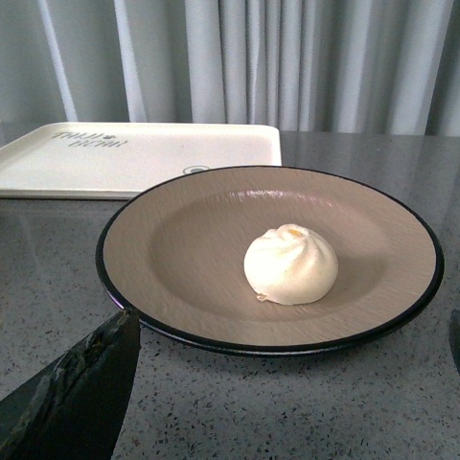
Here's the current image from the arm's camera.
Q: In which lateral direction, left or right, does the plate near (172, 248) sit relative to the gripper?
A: Left
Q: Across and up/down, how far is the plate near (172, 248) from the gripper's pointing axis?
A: Left 2.7in / down 3.1in
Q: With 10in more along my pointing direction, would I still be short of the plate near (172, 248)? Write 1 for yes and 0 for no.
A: 0
